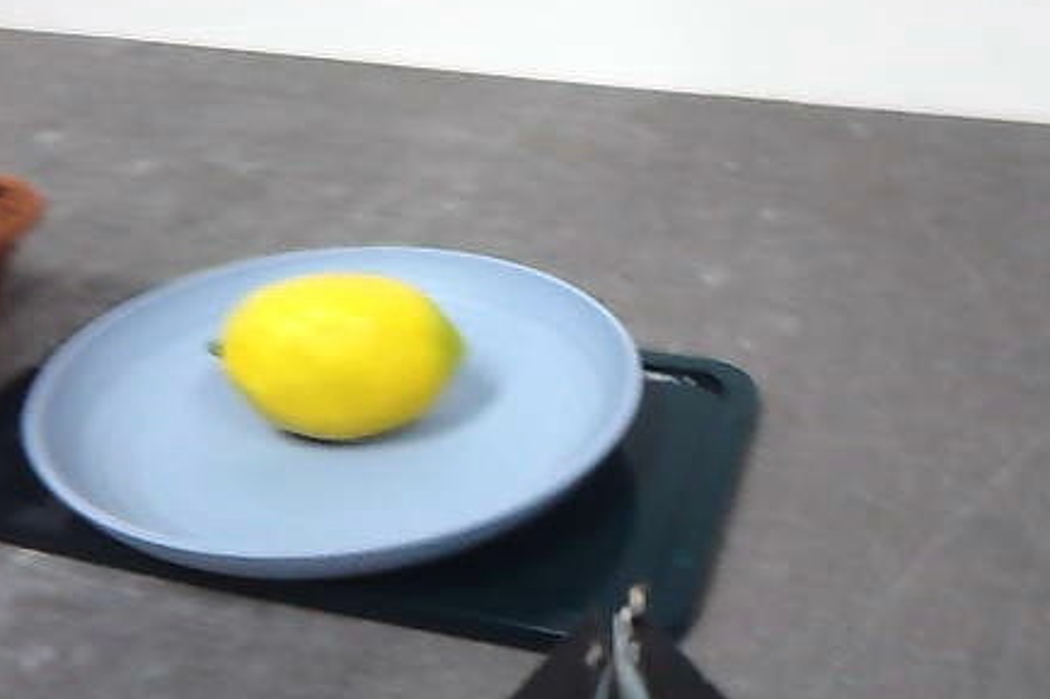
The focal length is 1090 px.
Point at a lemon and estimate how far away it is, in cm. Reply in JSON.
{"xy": [344, 354], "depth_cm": 34.5}
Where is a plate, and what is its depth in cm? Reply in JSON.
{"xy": [141, 434], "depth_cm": 37.2}
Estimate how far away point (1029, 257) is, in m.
0.53
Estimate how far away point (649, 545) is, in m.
0.34
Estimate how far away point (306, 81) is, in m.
0.74
